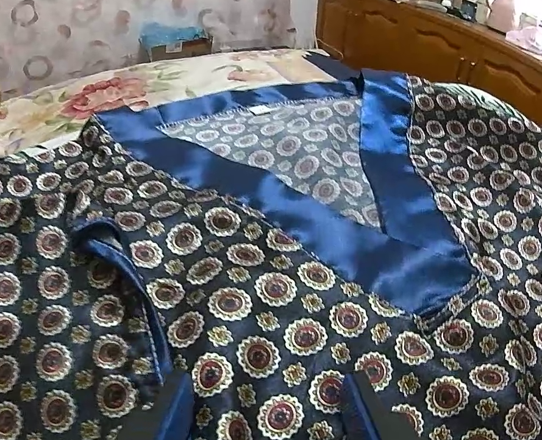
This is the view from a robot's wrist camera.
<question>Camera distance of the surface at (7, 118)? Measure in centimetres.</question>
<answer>~95.0 cm</answer>
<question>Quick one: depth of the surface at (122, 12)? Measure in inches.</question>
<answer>~62.7 in</answer>
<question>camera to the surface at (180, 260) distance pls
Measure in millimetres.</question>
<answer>~160 mm</answer>
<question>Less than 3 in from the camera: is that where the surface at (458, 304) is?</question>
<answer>No</answer>
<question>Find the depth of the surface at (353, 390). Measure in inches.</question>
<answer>~3.8 in</answer>
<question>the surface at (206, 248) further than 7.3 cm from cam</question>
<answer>Yes</answer>
